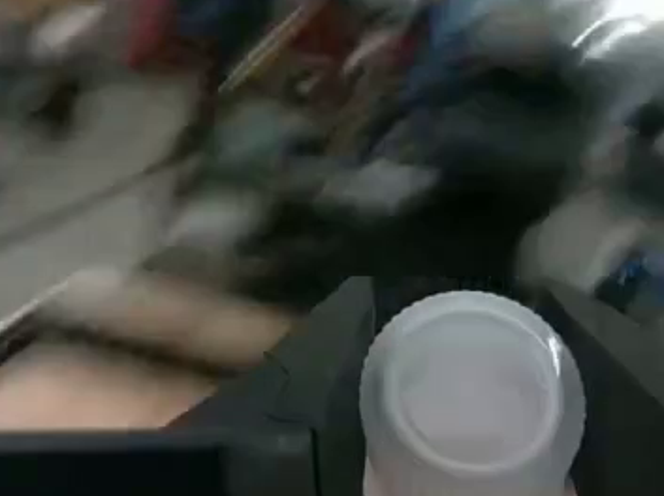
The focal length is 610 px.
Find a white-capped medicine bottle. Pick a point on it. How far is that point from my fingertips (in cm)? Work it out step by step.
Where the fingertips would meet: pixel (460, 306), depth ≈ 11.0 cm
White-capped medicine bottle: pixel (471, 401), depth ≈ 8.1 cm
Forward = object depth − fingertip depth = 8.1 − 11.0 = -2.9 cm
Right of the fingertips ≈ -0.1 cm
Down from the fingertips ≈ 0.8 cm
Distance = √(forward² + right² + down²) = √((-2.9)² + (-0.1)² + 0.8²) = 3.0 cm
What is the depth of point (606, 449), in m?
0.078
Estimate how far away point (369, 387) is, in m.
0.081
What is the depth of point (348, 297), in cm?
9.7
